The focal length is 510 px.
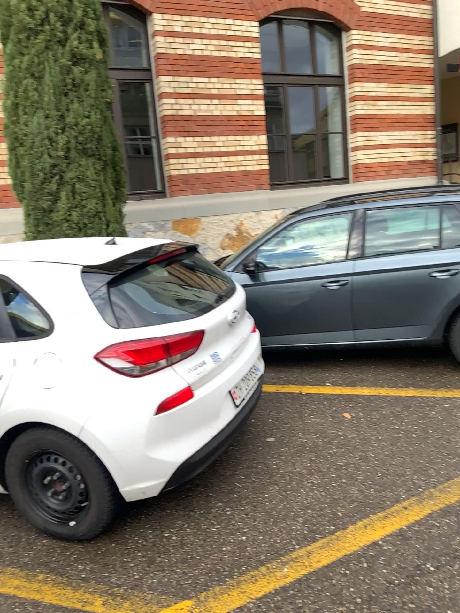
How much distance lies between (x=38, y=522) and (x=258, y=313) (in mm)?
2404

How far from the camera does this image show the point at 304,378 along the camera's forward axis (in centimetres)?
443

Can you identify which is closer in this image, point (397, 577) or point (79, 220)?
point (397, 577)

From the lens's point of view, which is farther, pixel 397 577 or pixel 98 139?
pixel 98 139

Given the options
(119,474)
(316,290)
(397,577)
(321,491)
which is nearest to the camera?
(397,577)

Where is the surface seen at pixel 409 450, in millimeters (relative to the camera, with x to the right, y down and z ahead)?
(1094, 911, 3086)

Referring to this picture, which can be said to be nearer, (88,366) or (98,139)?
(88,366)

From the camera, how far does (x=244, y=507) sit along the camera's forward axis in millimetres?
2680

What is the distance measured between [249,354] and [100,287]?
3.31 feet

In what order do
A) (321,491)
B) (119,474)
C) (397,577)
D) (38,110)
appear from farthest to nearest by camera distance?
(38,110), (321,491), (119,474), (397,577)

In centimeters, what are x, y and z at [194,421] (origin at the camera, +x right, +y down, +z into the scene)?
(-17, 60, 250)

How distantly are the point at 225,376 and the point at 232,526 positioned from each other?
2.46 feet

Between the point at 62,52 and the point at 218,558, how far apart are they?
13.9 feet

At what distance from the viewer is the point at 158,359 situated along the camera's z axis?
7.93 ft

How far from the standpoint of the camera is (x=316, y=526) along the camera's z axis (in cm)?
247

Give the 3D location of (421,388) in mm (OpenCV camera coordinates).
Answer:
(1501, 687, 3973)

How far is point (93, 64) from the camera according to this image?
459 centimetres

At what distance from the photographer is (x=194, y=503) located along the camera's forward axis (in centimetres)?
276

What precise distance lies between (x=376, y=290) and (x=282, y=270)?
98 centimetres

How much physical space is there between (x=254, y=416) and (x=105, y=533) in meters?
1.47

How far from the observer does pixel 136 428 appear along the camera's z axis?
7.66ft

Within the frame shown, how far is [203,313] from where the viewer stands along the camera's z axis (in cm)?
263

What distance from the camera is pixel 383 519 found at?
2.46 m
